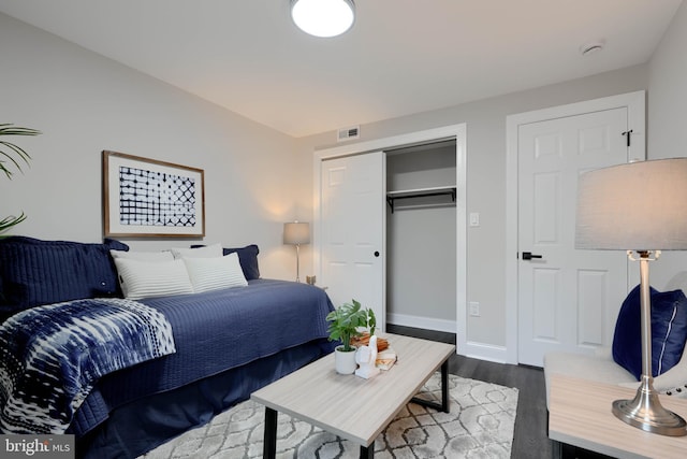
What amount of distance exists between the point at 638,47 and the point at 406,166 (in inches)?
89.8

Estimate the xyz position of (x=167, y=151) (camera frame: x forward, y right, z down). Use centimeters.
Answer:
(277, -152, -68)

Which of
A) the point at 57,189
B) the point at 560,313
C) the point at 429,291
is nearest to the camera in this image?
the point at 57,189

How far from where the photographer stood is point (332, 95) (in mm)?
2955

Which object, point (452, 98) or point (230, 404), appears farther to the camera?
point (452, 98)

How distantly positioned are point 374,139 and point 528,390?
8.93 ft

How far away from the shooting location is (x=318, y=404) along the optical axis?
127 centimetres

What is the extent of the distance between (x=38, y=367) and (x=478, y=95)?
345cm

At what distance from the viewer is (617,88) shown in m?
2.48

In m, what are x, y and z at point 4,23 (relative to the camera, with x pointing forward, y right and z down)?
(1.94, -2.04, -1.24)

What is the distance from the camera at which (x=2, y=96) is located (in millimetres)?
1929

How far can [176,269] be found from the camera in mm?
2252

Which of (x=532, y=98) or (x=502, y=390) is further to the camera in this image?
(x=532, y=98)

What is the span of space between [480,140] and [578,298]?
5.15 feet

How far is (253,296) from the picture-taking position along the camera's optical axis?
2283mm

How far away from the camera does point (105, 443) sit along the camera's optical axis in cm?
148

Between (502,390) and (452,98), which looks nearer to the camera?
(502,390)

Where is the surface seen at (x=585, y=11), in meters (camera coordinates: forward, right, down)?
(1.86, 1.41, -1.27)

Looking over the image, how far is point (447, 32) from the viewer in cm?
206

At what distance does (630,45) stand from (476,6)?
126 cm

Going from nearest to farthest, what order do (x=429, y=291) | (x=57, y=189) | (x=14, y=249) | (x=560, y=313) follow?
(x=14, y=249) → (x=57, y=189) → (x=560, y=313) → (x=429, y=291)

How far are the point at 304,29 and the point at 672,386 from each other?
2313mm

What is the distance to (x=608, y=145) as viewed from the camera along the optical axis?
2.50m
